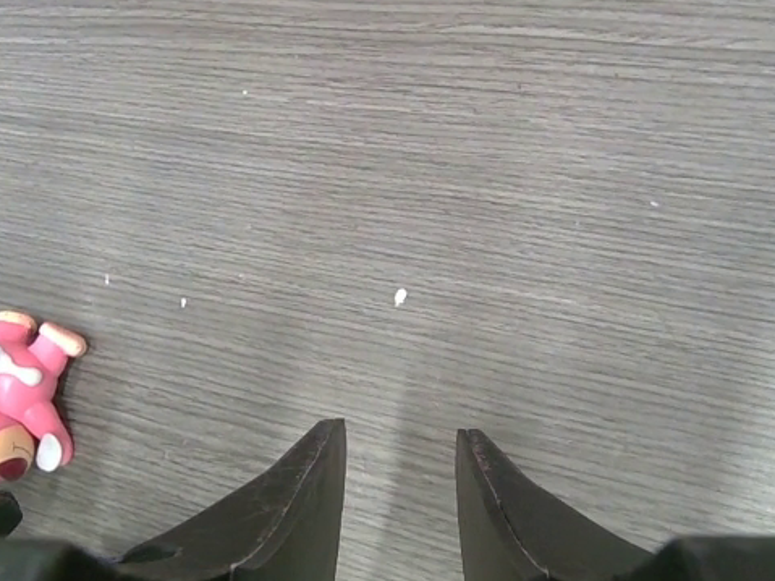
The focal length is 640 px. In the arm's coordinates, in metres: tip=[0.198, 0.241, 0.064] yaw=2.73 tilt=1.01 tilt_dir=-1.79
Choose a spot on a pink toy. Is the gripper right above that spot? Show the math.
Pink toy: at (0, 421)
Spot straight below the gripper: (446, 444)
Error right in the picture ≈ -0.148 m
Error up in the picture ≈ 0.006 m
Picture right, in the arm's axes = (cos(yaw), sin(yaw)) = (cos(2.73), sin(2.73)) = (-0.916, 0.400)
Picture up, in the arm's axes = (-sin(yaw), cos(yaw)) = (-0.400, -0.916)
Move = error right · picture right + error up · picture up = -0.148 · (-0.916, 0.400) + 0.006 · (-0.400, -0.916) = (0.133, -0.065) m
Goal = tip + move = (0.198, 0.241) + (0.133, -0.065) = (0.331, 0.176) m
Length of the move = √(0.133² + (-0.065)²) = 0.148 m
Lined up (within 0.02 m)? 0.148 ≥ 0.02, so no
